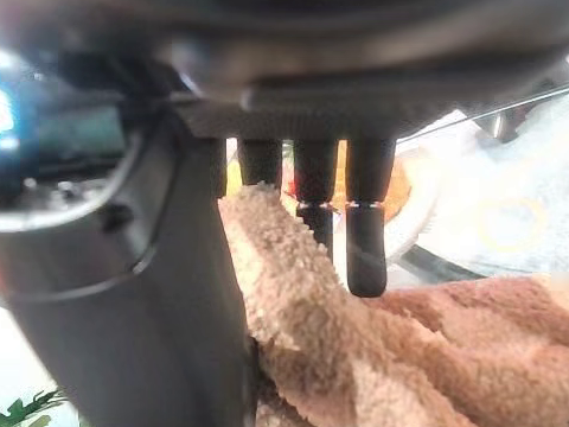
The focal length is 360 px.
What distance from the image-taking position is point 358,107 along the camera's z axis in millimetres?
61

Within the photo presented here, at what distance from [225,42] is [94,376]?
0.178 feet

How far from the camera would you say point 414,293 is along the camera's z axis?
0.112 m

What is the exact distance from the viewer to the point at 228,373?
0.069m

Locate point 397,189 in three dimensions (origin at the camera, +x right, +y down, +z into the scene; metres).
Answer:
(0.136, -0.029, 0.427)

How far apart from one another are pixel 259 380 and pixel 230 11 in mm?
74

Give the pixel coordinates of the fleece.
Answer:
[440,358]

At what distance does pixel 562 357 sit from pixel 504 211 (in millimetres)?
828

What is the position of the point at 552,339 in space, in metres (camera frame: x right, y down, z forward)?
(0.072, 0.034, 0.094)

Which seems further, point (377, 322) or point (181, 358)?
point (377, 322)

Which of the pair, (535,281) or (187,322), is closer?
(187,322)

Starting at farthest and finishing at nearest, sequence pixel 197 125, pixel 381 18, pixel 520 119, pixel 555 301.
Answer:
pixel 520 119
pixel 555 301
pixel 197 125
pixel 381 18

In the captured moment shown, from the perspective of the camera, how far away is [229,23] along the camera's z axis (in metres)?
0.045

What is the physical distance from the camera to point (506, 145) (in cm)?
88.9

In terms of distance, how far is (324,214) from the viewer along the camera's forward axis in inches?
5.53

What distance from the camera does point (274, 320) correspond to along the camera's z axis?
8.2cm

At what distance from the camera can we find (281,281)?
0.086 metres

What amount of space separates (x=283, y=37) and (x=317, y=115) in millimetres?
21
